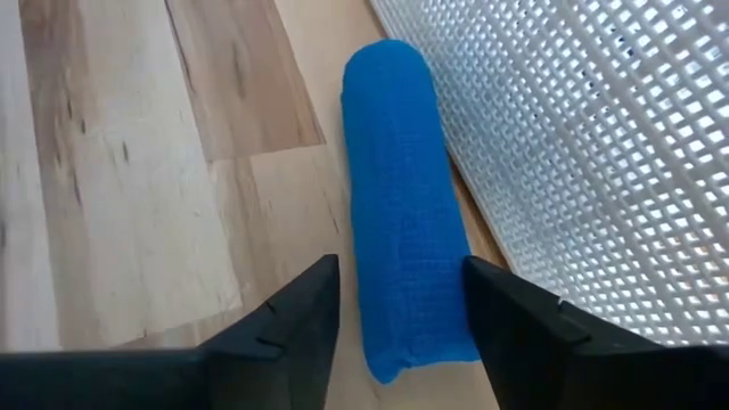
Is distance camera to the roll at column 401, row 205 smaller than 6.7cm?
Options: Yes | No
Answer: No
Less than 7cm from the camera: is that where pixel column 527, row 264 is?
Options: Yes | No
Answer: No
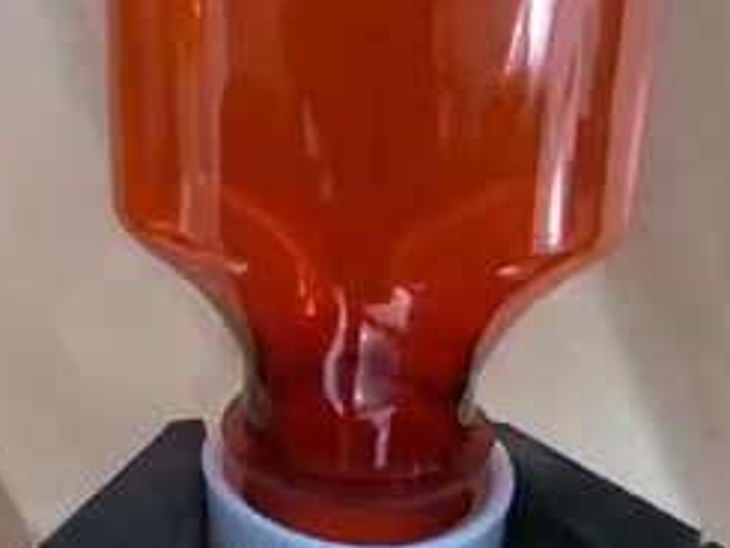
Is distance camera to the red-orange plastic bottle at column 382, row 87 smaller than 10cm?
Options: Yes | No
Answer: Yes
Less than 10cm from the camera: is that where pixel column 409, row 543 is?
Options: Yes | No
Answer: Yes
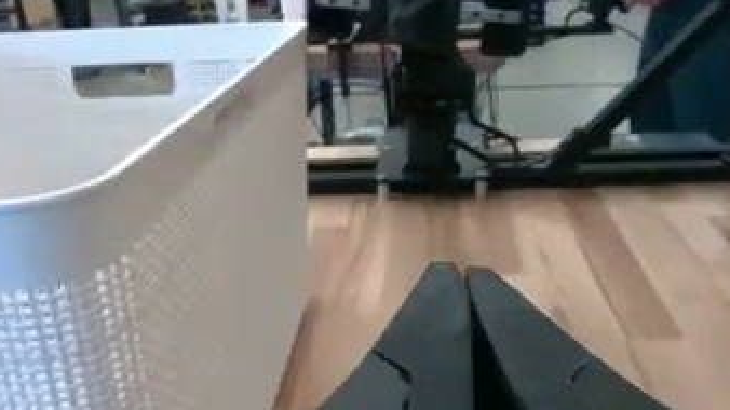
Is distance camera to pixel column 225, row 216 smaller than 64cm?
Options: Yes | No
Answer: Yes
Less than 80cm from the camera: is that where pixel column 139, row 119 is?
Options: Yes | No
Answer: Yes
